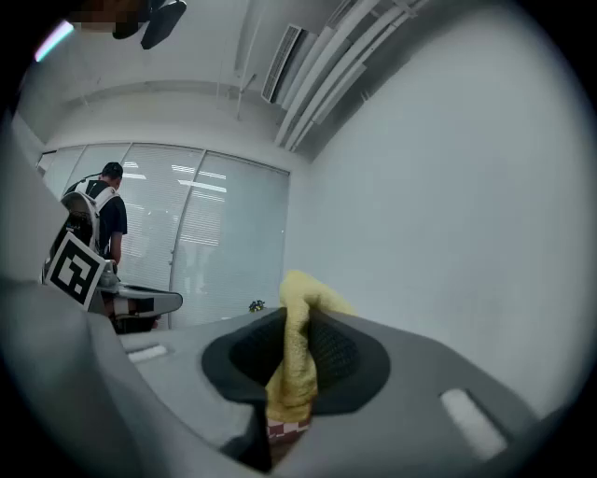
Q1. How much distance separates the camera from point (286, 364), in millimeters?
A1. 86 millimeters

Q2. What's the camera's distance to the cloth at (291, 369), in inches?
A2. 3.3 inches

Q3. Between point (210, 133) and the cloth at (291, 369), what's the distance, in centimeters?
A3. 221.2 centimeters

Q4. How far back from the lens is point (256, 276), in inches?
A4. 53.1 inches

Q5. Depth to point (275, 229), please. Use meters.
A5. 1.537 meters

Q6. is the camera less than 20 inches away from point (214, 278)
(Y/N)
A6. N

